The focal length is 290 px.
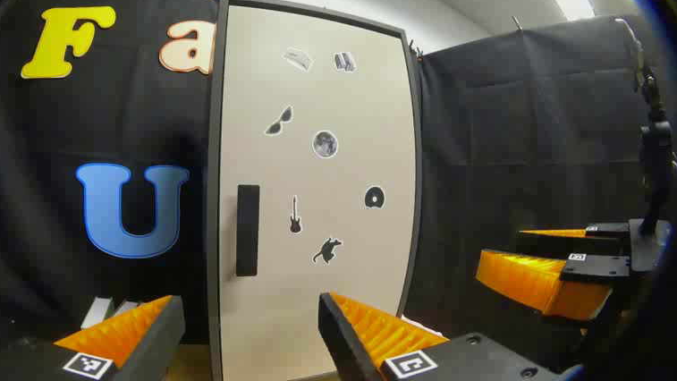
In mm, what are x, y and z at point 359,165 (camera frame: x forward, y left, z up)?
(496, -38, 47)

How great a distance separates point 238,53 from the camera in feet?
1.27

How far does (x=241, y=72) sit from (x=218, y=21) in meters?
0.12

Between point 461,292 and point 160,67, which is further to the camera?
point 461,292

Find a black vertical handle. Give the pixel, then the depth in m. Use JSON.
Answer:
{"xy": [249, 231], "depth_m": 0.386}

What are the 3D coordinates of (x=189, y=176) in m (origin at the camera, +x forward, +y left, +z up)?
(0.740, 0.426, 0.040)

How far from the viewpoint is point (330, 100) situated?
1.531 feet

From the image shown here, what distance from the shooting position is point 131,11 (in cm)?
56.9

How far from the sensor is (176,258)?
0.72 m

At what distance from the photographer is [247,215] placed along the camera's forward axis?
385 millimetres

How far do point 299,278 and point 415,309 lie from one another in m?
1.19

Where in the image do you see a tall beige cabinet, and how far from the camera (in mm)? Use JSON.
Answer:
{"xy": [318, 196], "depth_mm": 461}

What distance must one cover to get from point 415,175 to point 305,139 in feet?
0.80

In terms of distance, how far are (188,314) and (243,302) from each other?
51.1cm

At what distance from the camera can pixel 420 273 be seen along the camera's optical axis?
1393mm

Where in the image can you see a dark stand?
[653, 159]

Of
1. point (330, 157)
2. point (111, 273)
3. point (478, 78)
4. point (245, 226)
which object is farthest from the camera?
point (478, 78)

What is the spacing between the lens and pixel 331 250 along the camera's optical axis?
47.8 cm

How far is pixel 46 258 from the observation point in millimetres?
472
